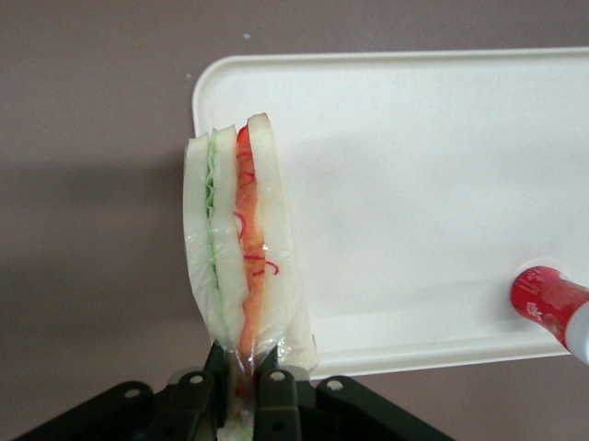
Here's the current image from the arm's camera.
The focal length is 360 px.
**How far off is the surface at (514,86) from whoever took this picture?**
roughly 28.4 cm

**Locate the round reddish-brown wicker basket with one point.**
round reddish-brown wicker basket not visible

